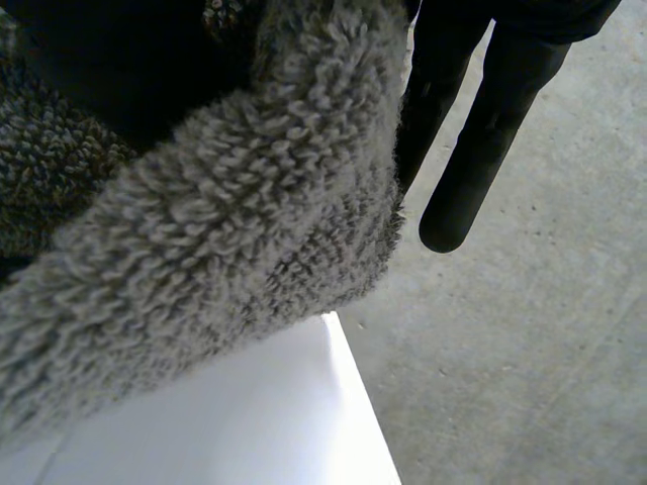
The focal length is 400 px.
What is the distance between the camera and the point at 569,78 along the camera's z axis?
0.494m

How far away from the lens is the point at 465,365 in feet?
2.048

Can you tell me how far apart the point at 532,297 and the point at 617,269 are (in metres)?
0.141

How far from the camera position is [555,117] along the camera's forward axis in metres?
0.509

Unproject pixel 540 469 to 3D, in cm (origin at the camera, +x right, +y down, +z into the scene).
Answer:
(41.1, 43.0, 73.5)

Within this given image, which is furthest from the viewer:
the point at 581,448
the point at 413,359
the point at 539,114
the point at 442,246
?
the point at 581,448

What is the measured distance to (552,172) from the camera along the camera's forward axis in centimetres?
53.4

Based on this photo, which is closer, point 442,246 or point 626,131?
point 442,246

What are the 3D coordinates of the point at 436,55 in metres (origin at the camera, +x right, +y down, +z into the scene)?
(0.035, -0.055, 0.119)

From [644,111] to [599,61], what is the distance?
10.2cm

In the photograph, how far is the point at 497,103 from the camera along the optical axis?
0.380 feet

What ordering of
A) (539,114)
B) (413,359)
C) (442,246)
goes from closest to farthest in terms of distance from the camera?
(442,246) < (539,114) < (413,359)

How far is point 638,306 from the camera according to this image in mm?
635

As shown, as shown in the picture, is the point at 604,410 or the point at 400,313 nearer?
the point at 400,313

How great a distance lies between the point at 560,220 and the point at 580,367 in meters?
0.278

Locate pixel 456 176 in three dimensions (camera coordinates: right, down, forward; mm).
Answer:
(42, -19, 121)

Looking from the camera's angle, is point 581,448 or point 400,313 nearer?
point 400,313

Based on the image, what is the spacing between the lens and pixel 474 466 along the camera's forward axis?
706 millimetres

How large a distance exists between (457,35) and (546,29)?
0.082 feet

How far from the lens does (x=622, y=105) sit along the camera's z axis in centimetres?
51.7

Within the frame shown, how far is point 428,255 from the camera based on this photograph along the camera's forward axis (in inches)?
21.60

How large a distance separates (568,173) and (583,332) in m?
0.275

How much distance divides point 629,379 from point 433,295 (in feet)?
1.405
